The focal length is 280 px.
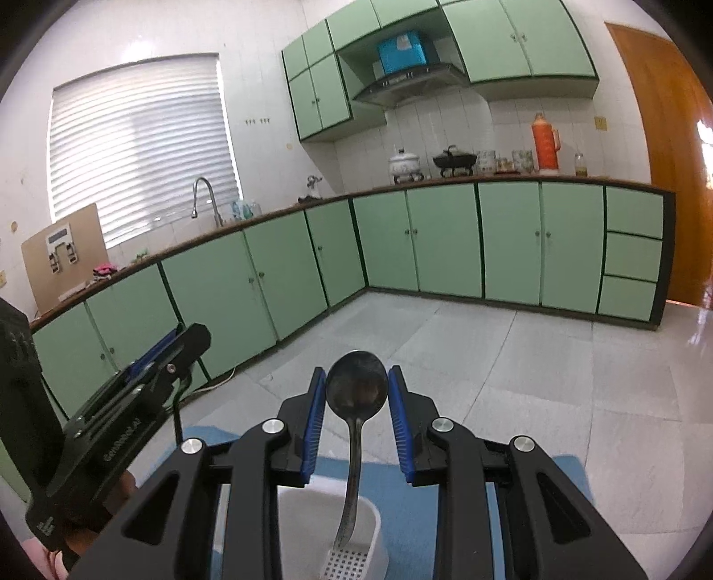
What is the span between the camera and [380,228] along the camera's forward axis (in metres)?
1.871

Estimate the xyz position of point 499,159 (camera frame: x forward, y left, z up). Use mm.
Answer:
(1287, -840, 848)

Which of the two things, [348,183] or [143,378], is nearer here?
[143,378]

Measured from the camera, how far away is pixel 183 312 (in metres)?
1.169

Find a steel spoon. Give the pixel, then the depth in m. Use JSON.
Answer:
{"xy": [357, 389], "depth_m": 0.112}

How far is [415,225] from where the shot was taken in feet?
5.514

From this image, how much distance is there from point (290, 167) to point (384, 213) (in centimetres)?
98.7

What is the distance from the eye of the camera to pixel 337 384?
0.115 metres

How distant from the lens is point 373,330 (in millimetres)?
1628

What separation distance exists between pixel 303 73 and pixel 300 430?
2628mm

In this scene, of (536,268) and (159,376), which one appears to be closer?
(159,376)

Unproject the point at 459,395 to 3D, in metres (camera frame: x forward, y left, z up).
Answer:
(0.995, -0.408, -0.361)

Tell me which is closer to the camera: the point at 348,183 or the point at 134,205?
the point at 134,205

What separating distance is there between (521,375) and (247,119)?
2.487m

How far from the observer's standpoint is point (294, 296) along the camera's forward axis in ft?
5.445

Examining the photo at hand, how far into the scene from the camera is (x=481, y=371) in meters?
1.086

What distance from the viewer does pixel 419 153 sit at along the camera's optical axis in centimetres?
193.8

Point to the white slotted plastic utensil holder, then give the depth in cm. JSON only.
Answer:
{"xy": [372, 531], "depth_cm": 11.8}

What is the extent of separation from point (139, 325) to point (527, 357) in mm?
1822
